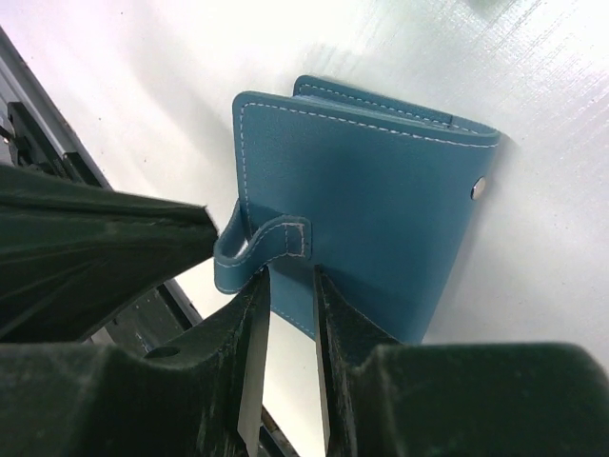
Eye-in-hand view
<question>Would you say point (137, 325) sits under 42 cm away from the camera?
A) No B) Yes</question>
<answer>B</answer>
<question>Checking: how far is point (212, 294) from my camera right now?
A) 7.0 cm B) 12.7 cm C) 23.0 cm D) 3.9 cm</question>
<answer>C</answer>
<question>how far away is point (331, 35) from the camera in this shot
A) 13.3 cm B) 19.6 cm</question>
<answer>A</answer>
<question>depth of point (230, 209)
A) 10.1 cm B) 5.2 cm C) 19.5 cm</question>
<answer>C</answer>
<question>What's the straight distance from point (331, 35) over to point (412, 239)?
A) 4.9 cm B) 7.8 cm</question>
<answer>B</answer>
<question>So how far away from us is point (412, 239) in this picture?
A) 5.8 cm B) 8.4 cm C) 12.1 cm</question>
<answer>C</answer>
<question>How far is point (292, 439) away from point (230, 209)?
A) 14.1 cm B) 7.1 cm C) 28.0 cm D) 3.6 cm</question>
<answer>A</answer>
